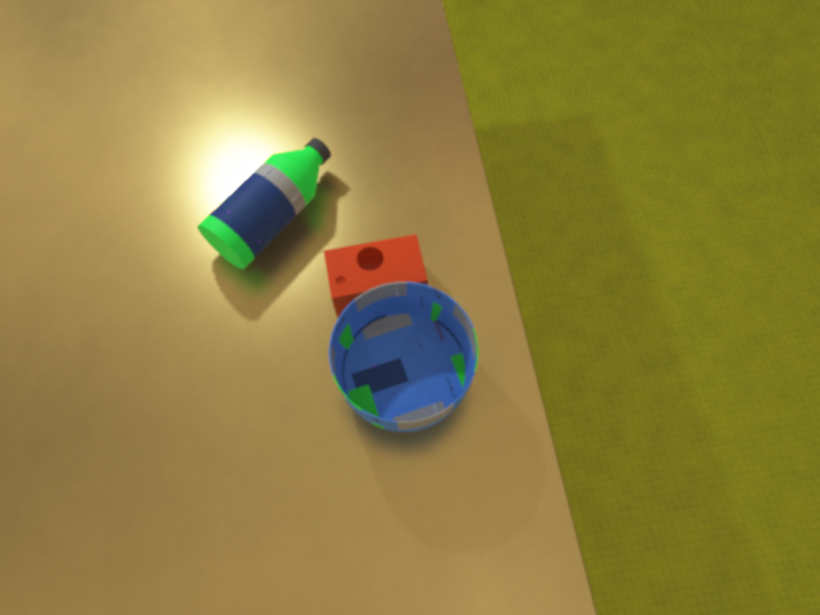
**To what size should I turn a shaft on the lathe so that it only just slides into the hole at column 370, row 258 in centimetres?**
3 centimetres

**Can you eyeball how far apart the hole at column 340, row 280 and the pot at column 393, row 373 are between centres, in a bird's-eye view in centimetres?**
11 centimetres

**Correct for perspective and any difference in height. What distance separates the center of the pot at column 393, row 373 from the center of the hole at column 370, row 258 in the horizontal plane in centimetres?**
11 centimetres

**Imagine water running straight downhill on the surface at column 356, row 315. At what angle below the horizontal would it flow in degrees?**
86 deg

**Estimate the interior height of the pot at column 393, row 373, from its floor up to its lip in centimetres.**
6 centimetres

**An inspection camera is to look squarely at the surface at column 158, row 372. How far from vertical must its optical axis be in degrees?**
0 deg

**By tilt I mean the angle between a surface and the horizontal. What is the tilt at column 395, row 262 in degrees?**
0 deg

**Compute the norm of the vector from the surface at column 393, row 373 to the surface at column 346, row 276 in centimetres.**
11 centimetres

